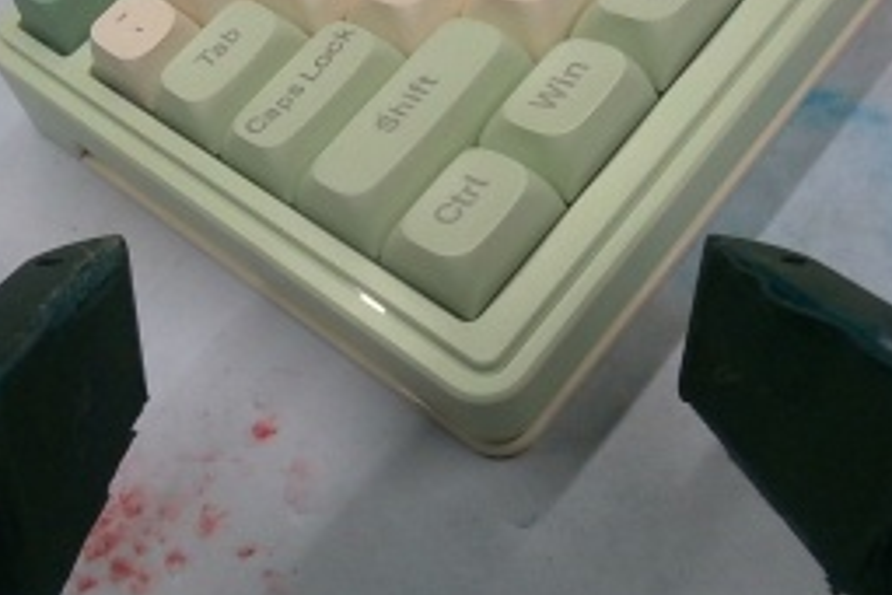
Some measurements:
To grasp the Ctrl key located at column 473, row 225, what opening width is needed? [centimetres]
2.3cm
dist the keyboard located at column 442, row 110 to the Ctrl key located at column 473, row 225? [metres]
0.021m
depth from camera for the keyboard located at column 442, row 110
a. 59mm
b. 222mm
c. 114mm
c
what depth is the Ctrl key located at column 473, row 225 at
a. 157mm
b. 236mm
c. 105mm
c
